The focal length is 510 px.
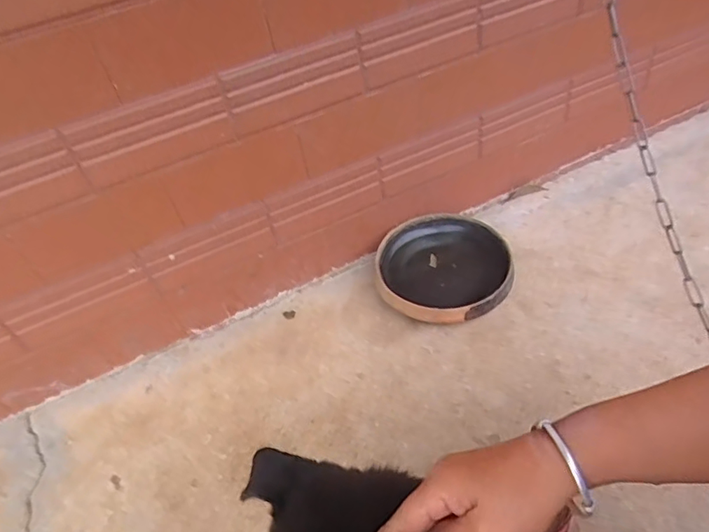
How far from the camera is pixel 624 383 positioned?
2.374ft

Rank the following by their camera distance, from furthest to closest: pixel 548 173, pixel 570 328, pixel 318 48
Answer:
pixel 548 173, pixel 570 328, pixel 318 48

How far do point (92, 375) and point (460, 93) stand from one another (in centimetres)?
74.8

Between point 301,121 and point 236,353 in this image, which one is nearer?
point 301,121

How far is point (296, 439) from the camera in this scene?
0.726 meters

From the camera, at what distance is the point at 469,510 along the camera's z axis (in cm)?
29.8

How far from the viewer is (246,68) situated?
65.7 centimetres

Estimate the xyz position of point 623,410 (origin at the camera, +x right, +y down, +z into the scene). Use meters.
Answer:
(0.157, 0.085, 0.301)

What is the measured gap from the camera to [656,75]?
1.050m

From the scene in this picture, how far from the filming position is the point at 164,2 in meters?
0.575

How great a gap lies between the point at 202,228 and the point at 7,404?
0.401 metres

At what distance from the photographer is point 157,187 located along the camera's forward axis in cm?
70.3

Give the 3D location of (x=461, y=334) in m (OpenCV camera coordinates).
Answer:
(0.168, 0.108, 0.809)

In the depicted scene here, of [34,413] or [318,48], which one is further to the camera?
[34,413]

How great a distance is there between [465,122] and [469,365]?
0.406 metres

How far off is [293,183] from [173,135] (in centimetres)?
19.1

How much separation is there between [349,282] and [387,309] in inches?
3.71

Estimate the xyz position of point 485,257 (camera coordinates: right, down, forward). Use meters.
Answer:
(0.228, -0.015, 0.895)

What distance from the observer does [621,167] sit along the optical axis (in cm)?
105.8

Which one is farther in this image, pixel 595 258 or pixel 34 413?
pixel 595 258

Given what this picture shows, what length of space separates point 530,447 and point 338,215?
2.008 ft

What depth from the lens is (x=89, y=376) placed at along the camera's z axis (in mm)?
825

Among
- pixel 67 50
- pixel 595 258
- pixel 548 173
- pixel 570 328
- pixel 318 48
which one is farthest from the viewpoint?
pixel 548 173
